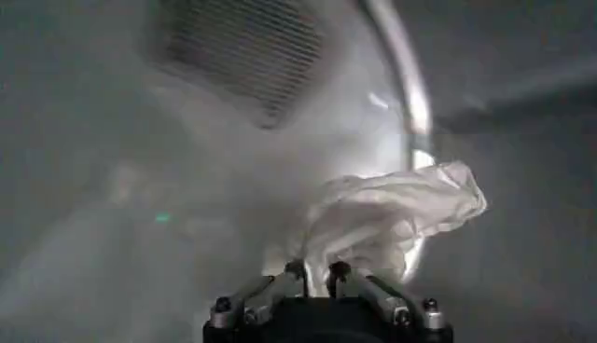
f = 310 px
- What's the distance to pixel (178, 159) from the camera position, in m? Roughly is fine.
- Maybe 0.32 meters.
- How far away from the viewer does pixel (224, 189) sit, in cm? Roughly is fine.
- Maybe 32 centimeters.
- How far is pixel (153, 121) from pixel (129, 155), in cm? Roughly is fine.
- Roughly 4 centimeters in a straight line.
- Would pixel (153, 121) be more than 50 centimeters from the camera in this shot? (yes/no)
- No.
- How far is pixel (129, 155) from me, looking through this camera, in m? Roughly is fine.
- Its depth is about 0.31 meters.
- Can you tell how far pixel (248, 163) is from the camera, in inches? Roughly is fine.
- Its depth is about 13 inches.
